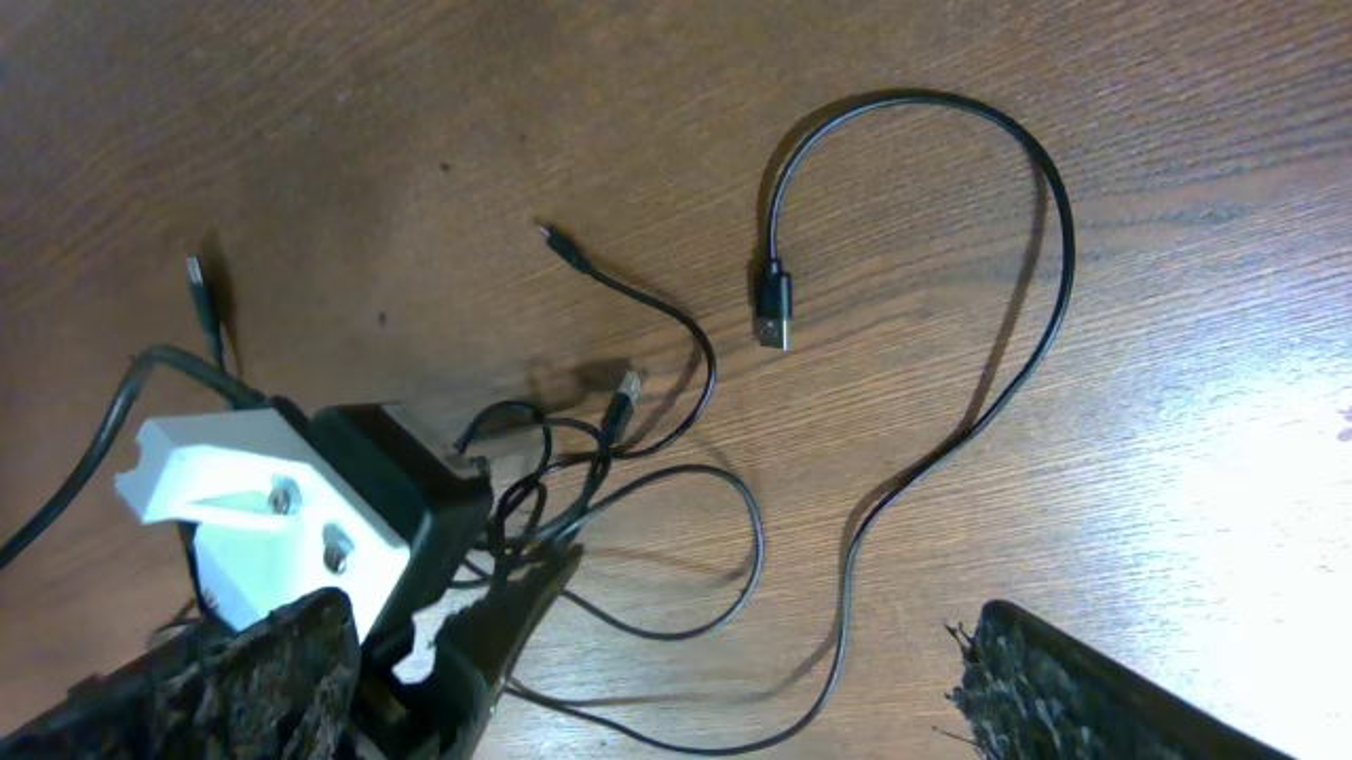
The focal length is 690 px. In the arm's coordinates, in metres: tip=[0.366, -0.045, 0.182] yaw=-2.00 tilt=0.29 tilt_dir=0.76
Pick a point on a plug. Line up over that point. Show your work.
Plug: pixel (772, 319)
Spot straight below the gripper: (804, 322)
Offset right in the image ≈ -0.012 m
Offset up in the image ≈ 0.001 m
Image right, in the arm's axes = (cos(yaw), sin(yaw)) = (cos(-2.00), sin(-2.00)) = (-0.416, -0.909)
Image up, in the arm's axes = (-sin(yaw), cos(yaw)) = (0.909, -0.416)
Move = offset right × image right + offset up × image up = -0.012 × (-0.416, -0.909) + 0.001 × (0.909, -0.416) = (0.006, 0.010) m
Goal = tip + move = (0.366, -0.045) + (0.006, 0.010) = (0.372, -0.035) m
Length of the move = √(0.006² + 0.010²) = 0.012 m
Lined up already (within 0.02 m)? 0.012 < 0.02, so yes
